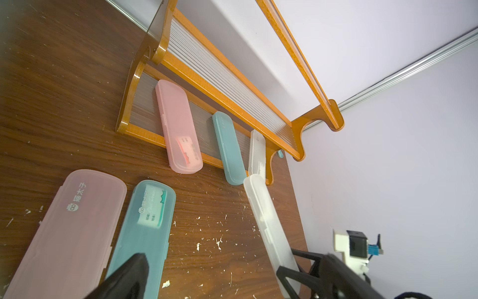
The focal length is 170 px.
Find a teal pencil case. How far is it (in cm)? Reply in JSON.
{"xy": [143, 237], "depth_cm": 27.1}
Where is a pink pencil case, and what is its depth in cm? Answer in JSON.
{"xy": [185, 157], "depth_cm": 35.9}
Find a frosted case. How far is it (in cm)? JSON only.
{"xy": [279, 252], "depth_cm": 29.7}
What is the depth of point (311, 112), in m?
0.556
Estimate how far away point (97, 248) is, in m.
0.227
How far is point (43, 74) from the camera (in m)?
0.264
